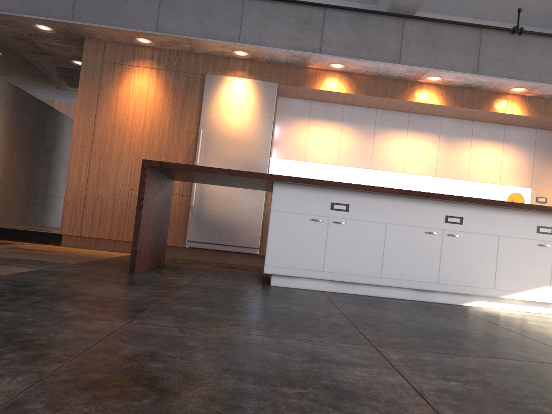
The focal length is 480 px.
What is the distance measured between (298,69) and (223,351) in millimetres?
5214

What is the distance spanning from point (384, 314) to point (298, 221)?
4.20 feet

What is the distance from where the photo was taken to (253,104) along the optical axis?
6.25 meters

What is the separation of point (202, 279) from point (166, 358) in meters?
2.53

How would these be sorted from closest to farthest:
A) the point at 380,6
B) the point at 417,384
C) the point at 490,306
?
the point at 417,384 < the point at 490,306 < the point at 380,6

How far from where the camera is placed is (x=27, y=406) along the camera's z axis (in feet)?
3.61

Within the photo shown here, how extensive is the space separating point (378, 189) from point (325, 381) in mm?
2754

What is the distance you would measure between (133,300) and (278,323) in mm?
857

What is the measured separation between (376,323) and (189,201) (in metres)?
3.99

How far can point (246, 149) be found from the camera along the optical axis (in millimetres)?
6222

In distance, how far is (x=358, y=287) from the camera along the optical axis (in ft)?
14.0

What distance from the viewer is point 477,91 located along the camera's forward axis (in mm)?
6516

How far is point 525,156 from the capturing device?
710 centimetres

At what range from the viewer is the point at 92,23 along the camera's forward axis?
5.73m

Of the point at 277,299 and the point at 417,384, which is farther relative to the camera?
the point at 277,299

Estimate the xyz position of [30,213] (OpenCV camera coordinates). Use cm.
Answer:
(-420, -7, 755)

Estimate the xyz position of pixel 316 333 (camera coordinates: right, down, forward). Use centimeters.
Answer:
(10, 56, 230)

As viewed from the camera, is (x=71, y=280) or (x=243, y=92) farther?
(x=243, y=92)

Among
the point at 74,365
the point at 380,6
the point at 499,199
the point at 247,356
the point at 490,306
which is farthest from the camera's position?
the point at 499,199

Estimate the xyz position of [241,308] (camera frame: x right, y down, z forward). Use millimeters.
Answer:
(-323, 537, 2826)

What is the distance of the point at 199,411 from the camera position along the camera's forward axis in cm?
119

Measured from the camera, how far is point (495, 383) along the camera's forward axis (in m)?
1.75

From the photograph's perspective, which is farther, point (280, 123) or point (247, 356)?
point (280, 123)
